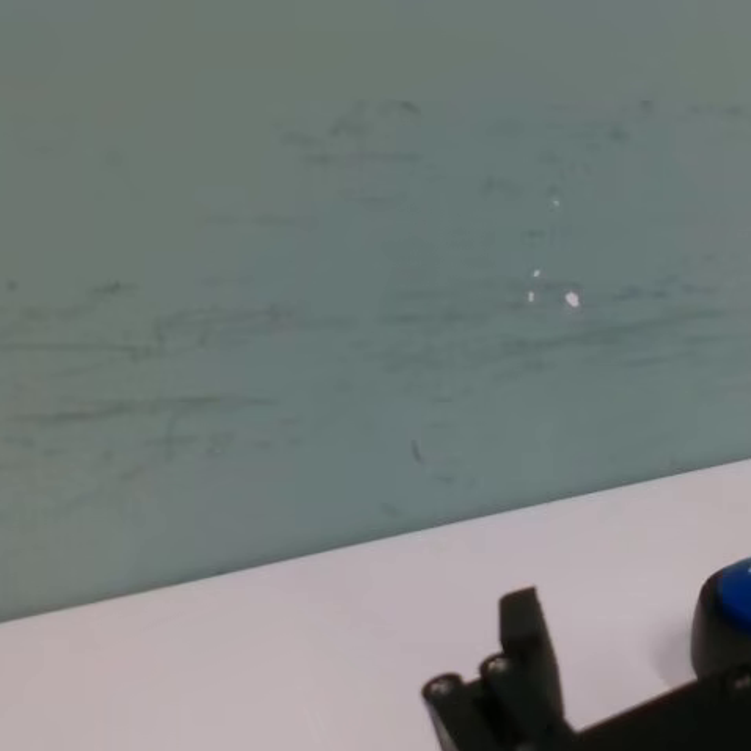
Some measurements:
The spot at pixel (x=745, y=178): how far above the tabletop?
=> 18.1cm
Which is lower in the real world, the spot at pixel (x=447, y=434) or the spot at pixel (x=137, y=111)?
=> the spot at pixel (x=447, y=434)
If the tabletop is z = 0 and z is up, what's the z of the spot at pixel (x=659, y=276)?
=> 12.8cm
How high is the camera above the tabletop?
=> 21.2cm
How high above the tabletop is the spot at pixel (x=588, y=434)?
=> 3.7cm
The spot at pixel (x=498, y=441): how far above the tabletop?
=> 4.3cm
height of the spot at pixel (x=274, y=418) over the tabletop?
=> 8.0cm
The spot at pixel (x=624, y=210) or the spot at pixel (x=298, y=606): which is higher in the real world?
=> the spot at pixel (x=624, y=210)
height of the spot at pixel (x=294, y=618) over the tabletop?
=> 0.0cm
